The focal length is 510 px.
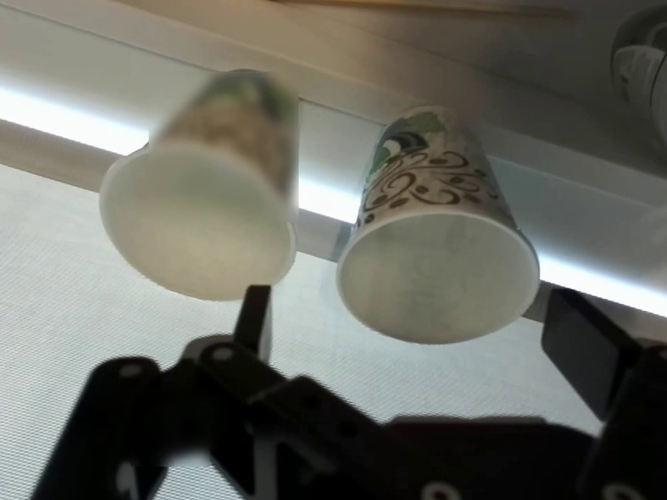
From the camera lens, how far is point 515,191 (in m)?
0.334

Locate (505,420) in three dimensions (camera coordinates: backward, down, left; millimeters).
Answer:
(-99, 33, -33)

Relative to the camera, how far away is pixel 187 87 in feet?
1.029

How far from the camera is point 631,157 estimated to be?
1.074ft

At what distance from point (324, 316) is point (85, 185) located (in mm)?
159

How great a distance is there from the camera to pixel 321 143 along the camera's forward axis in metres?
0.329

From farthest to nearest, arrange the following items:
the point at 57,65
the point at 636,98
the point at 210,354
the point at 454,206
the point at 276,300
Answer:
the point at 636,98
the point at 57,65
the point at 276,300
the point at 454,206
the point at 210,354

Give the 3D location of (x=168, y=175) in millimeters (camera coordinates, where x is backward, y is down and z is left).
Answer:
(-210, -31, 69)

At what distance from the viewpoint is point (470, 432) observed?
95mm

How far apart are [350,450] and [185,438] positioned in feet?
0.164

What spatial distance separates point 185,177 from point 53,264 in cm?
9.0

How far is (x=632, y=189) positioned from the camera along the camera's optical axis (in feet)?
1.067

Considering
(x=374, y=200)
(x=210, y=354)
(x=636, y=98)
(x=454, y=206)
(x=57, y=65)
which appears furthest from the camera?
(x=636, y=98)

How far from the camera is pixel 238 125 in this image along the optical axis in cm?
22.5

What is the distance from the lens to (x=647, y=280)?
0.376 m

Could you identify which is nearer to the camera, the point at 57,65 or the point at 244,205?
the point at 244,205

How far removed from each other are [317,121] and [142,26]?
0.379 feet

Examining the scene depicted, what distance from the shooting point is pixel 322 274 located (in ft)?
0.982

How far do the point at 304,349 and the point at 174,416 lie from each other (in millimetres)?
148

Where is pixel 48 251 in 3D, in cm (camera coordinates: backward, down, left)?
(-24.8, 0.1, 14.2)

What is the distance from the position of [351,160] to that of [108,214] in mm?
165

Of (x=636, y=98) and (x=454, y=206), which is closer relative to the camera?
(x=454, y=206)

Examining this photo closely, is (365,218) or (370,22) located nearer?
(365,218)
